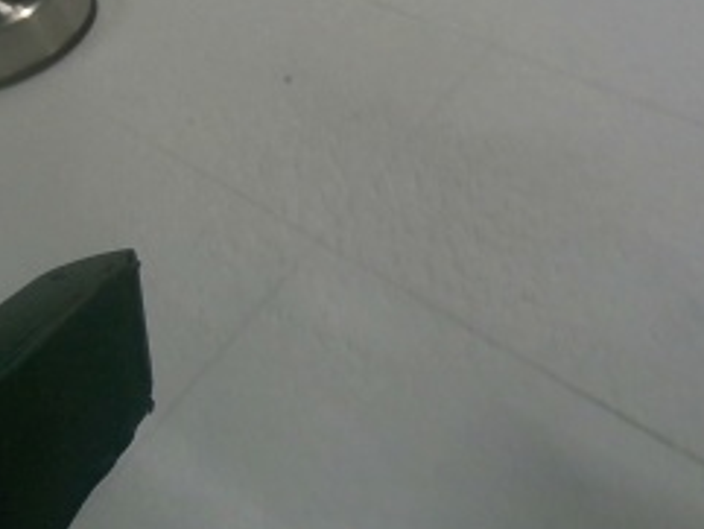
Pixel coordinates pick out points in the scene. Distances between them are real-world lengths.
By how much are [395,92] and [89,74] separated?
11.1 centimetres

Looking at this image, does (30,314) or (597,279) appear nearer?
(30,314)

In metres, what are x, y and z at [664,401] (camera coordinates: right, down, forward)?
(0.071, 0.031, 0.140)

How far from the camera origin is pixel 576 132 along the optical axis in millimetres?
183

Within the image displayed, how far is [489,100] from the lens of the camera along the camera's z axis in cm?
19.4

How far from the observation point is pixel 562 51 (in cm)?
20.1

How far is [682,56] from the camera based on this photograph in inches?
7.57

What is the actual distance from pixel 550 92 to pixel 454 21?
0.047 m

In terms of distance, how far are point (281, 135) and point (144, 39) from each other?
7.8cm

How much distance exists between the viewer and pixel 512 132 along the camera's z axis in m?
0.186

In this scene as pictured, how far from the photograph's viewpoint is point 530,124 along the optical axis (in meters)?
0.187

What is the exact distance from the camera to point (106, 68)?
230mm

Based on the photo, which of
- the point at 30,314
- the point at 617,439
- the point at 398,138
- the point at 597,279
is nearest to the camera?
the point at 30,314

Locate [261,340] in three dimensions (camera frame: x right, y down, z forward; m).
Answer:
(-0.022, 0.019, 0.164)

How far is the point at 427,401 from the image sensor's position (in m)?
0.149

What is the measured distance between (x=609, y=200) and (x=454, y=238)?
0.145 feet

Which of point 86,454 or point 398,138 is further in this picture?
point 398,138

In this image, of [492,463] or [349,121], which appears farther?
[349,121]

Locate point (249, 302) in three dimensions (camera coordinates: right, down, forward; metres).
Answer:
(-0.026, 0.010, 0.170)

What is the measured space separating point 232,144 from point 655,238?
128 millimetres

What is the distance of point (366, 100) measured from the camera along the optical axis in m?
0.202

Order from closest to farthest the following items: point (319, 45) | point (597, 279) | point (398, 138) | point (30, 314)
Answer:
point (30, 314), point (597, 279), point (398, 138), point (319, 45)

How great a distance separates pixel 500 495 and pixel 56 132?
178mm
